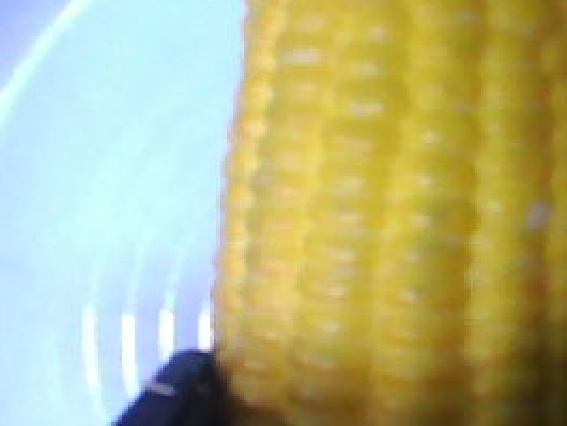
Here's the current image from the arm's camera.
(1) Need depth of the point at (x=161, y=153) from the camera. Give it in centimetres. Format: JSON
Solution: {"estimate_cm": 18.7}
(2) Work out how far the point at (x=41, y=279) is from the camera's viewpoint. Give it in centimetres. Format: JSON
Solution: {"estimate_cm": 19.4}
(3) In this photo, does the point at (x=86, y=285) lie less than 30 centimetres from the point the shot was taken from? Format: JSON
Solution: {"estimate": true}
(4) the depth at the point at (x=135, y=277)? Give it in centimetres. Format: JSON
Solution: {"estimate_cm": 18.9}
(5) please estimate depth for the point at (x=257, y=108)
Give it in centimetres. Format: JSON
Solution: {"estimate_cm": 11.2}
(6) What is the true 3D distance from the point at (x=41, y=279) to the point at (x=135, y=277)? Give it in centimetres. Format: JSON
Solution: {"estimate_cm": 1.7}
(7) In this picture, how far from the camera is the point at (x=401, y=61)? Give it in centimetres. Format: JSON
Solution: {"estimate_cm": 10.3}
